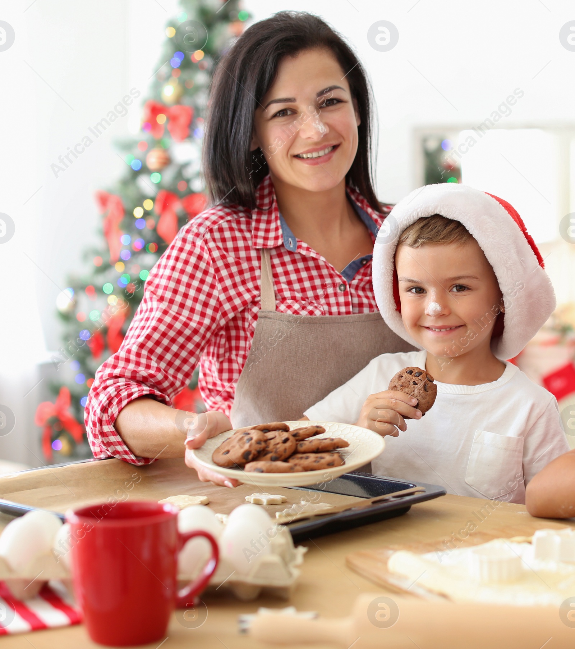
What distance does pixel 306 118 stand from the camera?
169 cm

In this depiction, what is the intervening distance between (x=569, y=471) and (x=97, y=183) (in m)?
3.73

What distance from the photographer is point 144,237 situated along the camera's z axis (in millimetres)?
3301

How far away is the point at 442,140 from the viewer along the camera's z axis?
4.21 m

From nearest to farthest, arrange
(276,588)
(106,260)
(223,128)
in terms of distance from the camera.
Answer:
1. (276,588)
2. (223,128)
3. (106,260)

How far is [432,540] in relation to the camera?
0.90 metres

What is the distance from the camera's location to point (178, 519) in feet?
2.34

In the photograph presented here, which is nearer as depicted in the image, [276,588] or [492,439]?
[276,588]

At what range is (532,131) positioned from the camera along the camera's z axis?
163 inches

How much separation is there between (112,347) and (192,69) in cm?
138

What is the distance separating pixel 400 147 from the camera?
14.1 feet

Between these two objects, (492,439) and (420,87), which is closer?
(492,439)

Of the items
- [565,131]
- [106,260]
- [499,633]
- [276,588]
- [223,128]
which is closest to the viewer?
[499,633]

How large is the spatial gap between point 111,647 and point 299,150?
129 centimetres

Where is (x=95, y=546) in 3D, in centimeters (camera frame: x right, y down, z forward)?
(-17, 20, 61)

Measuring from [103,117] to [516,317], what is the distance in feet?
11.4

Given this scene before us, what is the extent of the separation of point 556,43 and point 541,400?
3318 millimetres

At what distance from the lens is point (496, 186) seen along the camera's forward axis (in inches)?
159

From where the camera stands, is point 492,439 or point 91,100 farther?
point 91,100

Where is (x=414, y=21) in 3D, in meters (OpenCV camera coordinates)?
(0.77, -1.82, 4.14)

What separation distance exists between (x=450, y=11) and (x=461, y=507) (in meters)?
3.74

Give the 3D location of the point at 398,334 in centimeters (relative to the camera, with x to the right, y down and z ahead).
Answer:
(26, 2, 163)

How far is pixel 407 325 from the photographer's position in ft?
4.83
